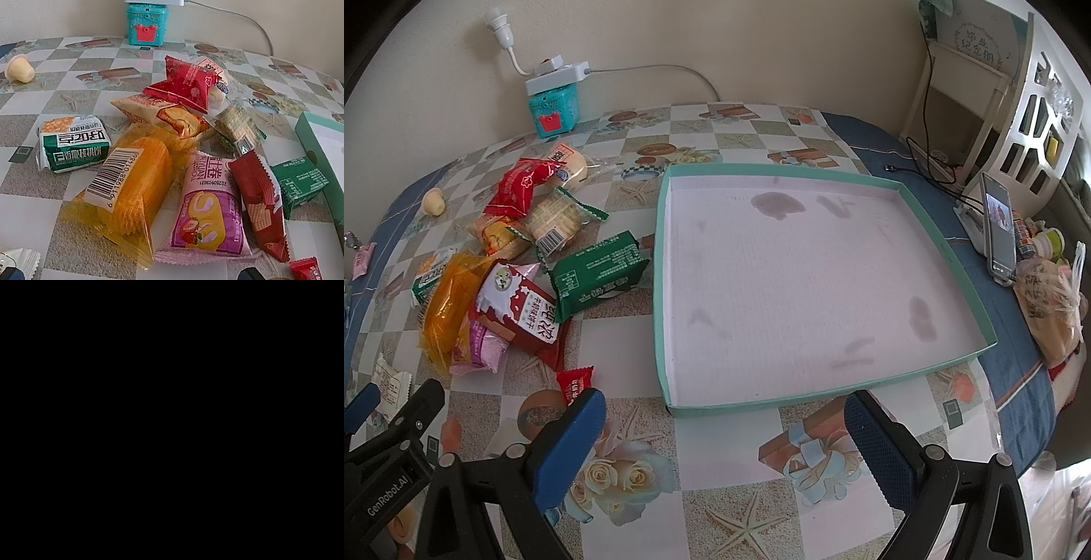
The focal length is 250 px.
1. Distance of point (45, 99) from camera < 24 cm?
a. No
b. Yes
a
2. Let me know whether point (127, 62) is farther from the camera than 100 cm.
a. No
b. Yes
a
3. Tell me the distance from the camera to point (289, 165).
a. 22.4 cm
b. 118.6 cm
c. 68.1 cm
d. 39.1 cm
a
4. From the camera, how far is point (55, 193)?
a. 44.9 cm
b. 19.0 cm
c. 29.2 cm
d. 69.2 cm
b
5. How far away does point (266, 254) sit from the point where this was shot?
a. 17.5 cm
b. 35.9 cm
a
6. Compare the depth of point (62, 200) and point (85, 126). Which is farther?
a. point (85, 126)
b. point (62, 200)
a
